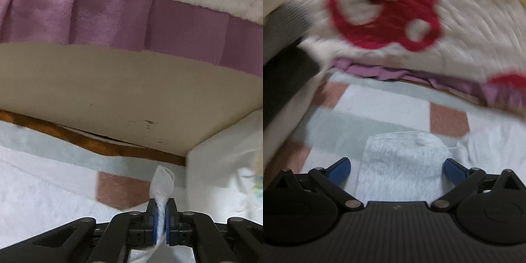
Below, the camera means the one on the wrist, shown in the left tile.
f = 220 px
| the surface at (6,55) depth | 18.0cm |
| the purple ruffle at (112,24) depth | 15.8cm |
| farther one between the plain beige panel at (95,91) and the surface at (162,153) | the surface at (162,153) |
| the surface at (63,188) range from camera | 19.3cm |
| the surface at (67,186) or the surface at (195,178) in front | the surface at (67,186) |
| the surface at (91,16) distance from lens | 15.5cm |
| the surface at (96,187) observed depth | 20.8cm |
